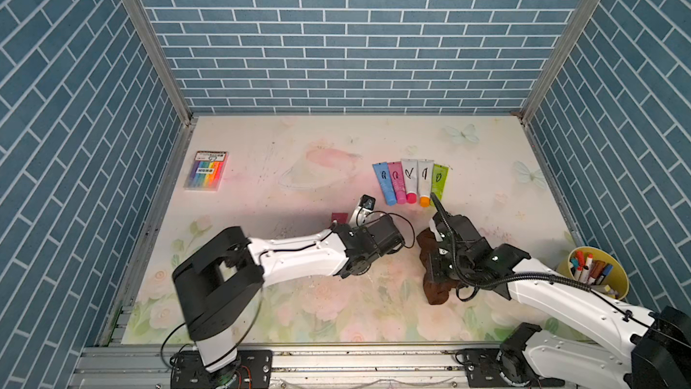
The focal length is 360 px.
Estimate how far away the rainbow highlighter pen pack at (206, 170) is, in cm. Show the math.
Edges: (201, 190), (211, 150)
Physical size ≈ 12.5 cm
Apparent size = √((211 - 201)² + (190 - 150)²) = 41 px
Depth = focal length · physical size / apparent size = 360 · 12.5 / 41 = 109.8 cm
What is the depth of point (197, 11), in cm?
97.7
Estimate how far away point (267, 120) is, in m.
1.227
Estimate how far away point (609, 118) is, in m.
0.891
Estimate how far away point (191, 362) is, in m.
0.753
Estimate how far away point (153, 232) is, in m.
0.984
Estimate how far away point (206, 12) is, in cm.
97.7
